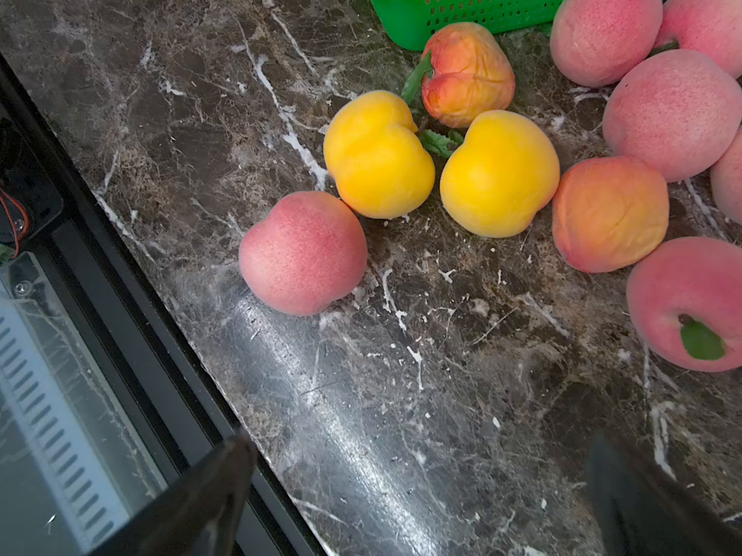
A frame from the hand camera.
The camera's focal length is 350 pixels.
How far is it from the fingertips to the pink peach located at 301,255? 150 millimetres
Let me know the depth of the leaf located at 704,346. 188 millimetres
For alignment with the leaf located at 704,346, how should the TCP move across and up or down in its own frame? right 150 millimetres and down 39 millimetres
